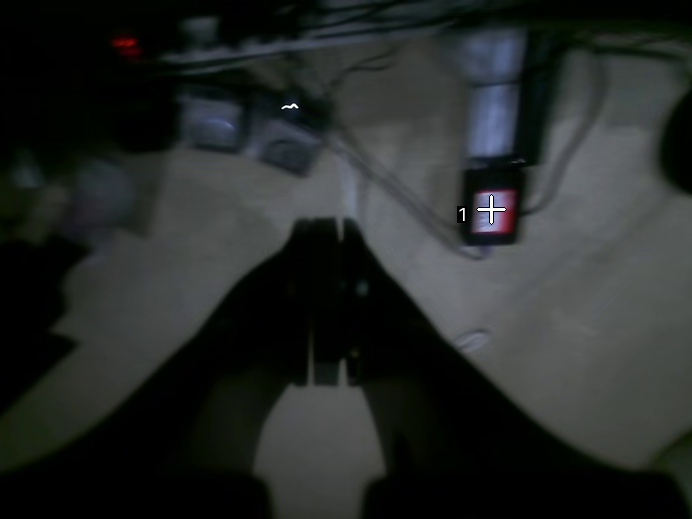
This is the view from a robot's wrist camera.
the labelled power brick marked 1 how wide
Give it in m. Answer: 0.095
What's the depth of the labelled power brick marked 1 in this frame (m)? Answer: 0.652
